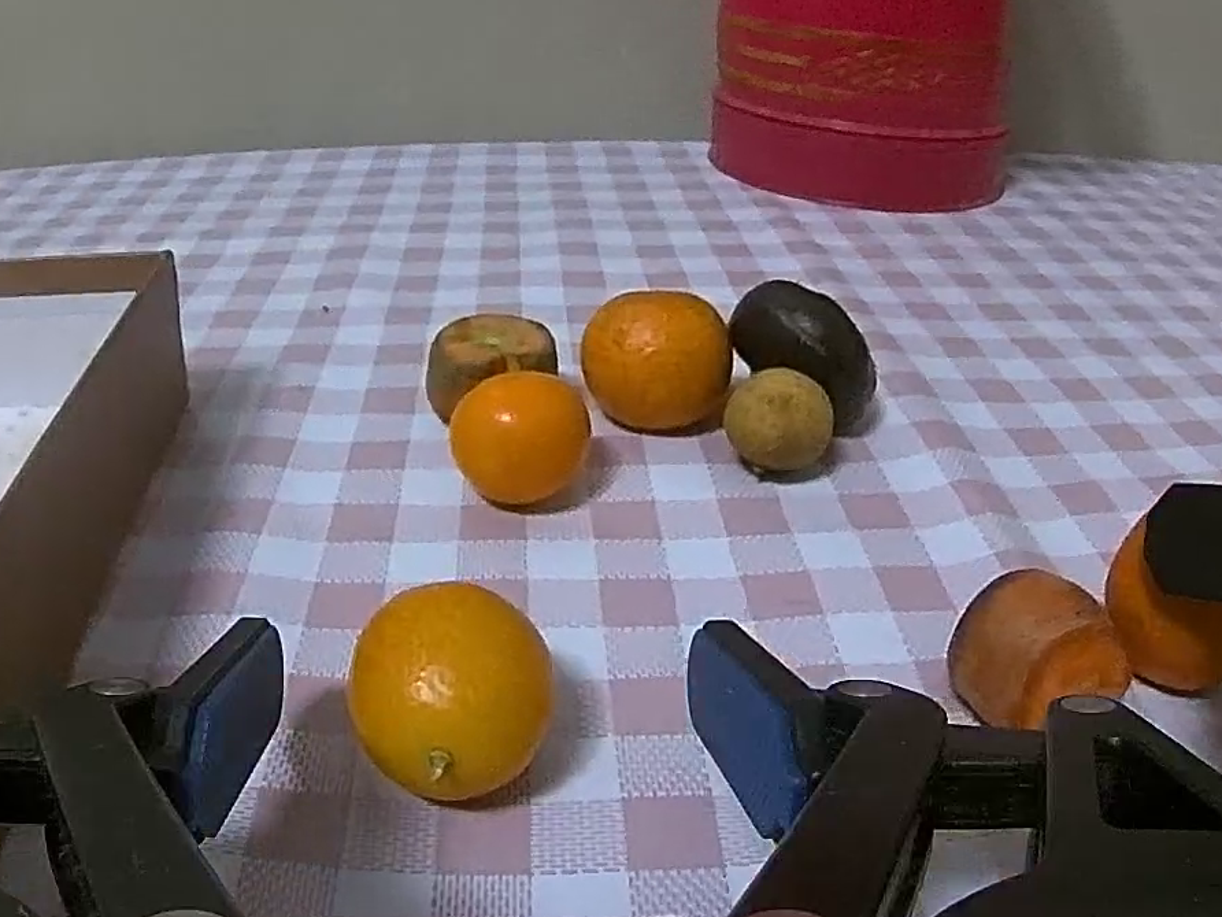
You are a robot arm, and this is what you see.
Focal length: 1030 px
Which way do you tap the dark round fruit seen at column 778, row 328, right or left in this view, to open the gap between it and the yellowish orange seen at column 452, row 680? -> right
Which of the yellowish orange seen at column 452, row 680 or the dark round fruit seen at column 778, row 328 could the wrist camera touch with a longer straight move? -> the dark round fruit
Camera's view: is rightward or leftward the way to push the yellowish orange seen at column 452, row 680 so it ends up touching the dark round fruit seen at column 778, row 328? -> rightward
